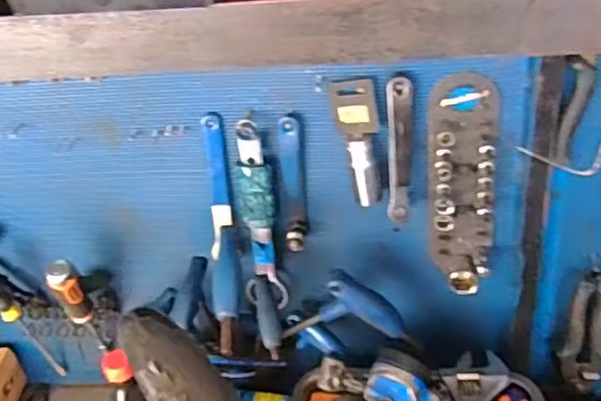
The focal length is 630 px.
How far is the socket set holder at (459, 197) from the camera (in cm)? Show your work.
Edge pixels: (464, 72), (464, 295)
Physical size ≈ 24.3 cm
Size in pixels = 295 - 72 = 223 px
Distance from the camera = focal length · physical size / size in pixels = 630 · 24.3 / 223 = 68.7 cm
